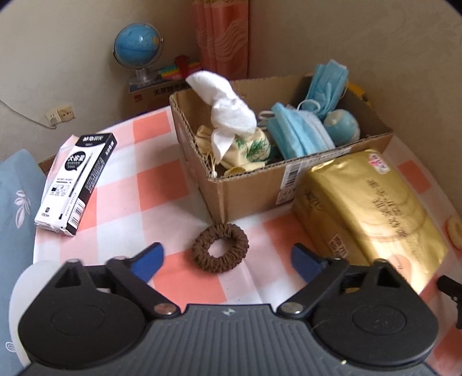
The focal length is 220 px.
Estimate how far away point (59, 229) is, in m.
0.181
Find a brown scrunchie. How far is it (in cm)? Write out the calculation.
Location: (231, 259)
Endpoints: (198, 265), (242, 230)
Size in the image = √((242 - 198)² + (265 - 230)²) = 56 px
Actual size ≈ 4.6 cm
Distance = focal length · actual size / size in the image = 220 · 4.6 / 56 = 18.1 cm
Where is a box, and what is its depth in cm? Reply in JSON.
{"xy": [61, 209], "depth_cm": 19.0}
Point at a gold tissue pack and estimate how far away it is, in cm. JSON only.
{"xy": [360, 213], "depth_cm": 13.2}
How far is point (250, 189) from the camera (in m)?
0.160
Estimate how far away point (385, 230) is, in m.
0.123
